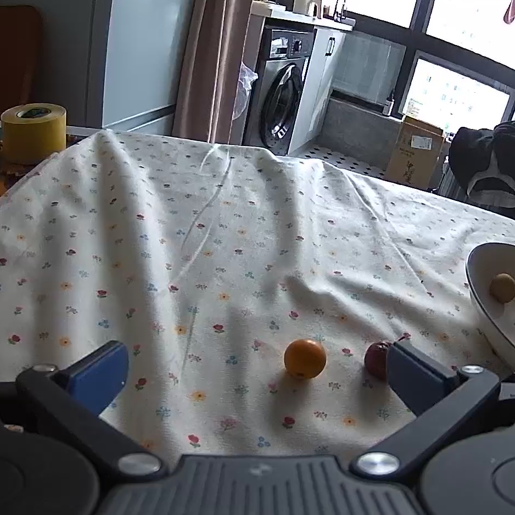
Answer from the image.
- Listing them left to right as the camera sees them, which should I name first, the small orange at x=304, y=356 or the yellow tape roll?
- The yellow tape roll
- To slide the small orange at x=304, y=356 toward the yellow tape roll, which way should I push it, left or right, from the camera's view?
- Left
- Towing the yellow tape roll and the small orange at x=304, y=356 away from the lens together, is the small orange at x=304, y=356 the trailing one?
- Yes
